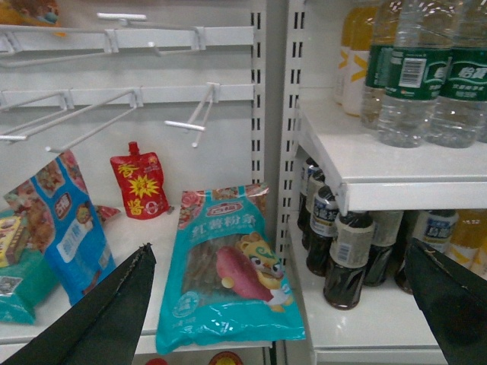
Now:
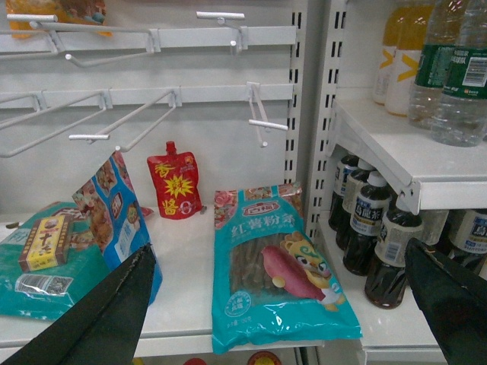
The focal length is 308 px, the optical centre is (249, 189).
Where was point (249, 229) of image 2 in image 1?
[209, 229]
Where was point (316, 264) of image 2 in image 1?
[271, 265]
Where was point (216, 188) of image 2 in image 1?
[184, 188]
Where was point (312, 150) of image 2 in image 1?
[280, 151]
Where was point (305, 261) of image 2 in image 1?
[258, 262]
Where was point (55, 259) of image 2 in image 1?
[5, 259]
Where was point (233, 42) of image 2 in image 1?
[191, 43]
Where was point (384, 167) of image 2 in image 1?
[325, 168]
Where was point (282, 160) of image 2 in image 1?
[249, 161]
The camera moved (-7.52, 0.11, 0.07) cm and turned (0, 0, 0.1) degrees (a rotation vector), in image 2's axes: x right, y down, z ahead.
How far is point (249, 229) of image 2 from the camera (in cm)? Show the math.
In image 1: (209, 229)
Lens distortion: small
With the camera's turn undone = (209, 229) rotated by (0, 0, -0.1) degrees = (209, 229)
Disparity in x = 209 − 249 = -40 px
Pixels from centre = 209 − 249 = -40 px
Depth = (focal length × move right − pixels from centre × move ahead) ÷ disparity = (308 × (-7.52) − (-40) × 0.07) ÷ (-40) = (-2316.16 − (-2.8)) ÷ (-40) = -2313.36 ÷ (-40) = 57.8 cm
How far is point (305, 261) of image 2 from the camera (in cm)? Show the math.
In image 1: (258, 262)
Lens distortion: small
With the camera's turn undone = (258, 262) rotated by (0, 0, -0.1) degrees = (258, 262)
Disparity in x = 258 − 305 = -47 px
Pixels from centre = 258 − 249 = 9 px
Depth = (focal length × move right − pixels from centre × move ahead) ÷ disparity = (308 × (-7.52) − 9 × 0.07) ÷ (-47) = (-2316.16 − 0.63) ÷ (-47) = -2316.79 ÷ (-47) = 49.3 cm
